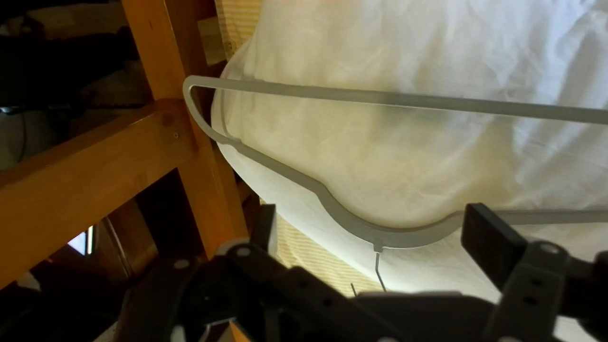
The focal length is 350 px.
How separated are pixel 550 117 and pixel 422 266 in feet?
0.51

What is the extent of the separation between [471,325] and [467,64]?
0.21 meters

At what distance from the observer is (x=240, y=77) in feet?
1.18

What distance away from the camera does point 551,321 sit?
0.08 meters

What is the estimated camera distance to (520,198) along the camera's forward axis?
25.4 centimetres

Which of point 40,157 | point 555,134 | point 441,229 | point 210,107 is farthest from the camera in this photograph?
point 210,107

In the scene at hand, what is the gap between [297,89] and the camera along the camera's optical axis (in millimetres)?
300

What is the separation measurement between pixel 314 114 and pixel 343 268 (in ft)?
1.36

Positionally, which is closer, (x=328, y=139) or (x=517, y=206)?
(x=517, y=206)

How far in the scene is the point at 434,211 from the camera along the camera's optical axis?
285mm

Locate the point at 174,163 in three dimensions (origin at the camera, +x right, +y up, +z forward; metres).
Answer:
(-0.164, 0.012, 0.432)

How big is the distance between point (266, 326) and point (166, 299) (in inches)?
1.11

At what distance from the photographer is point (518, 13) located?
250mm

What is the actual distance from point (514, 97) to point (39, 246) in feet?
1.29

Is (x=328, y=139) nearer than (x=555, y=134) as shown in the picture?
No

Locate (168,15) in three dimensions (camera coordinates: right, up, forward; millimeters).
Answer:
(-153, 175, 388)

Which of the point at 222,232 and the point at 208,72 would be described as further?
the point at 222,232

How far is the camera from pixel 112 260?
1.01 meters

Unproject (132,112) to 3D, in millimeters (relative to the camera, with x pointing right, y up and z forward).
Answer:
(-202, 71, 406)

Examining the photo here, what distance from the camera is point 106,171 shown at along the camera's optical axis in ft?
1.14

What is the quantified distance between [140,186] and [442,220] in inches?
12.36

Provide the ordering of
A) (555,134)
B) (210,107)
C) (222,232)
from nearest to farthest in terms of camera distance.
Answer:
(555,134) < (210,107) < (222,232)

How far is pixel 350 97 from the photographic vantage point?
280mm
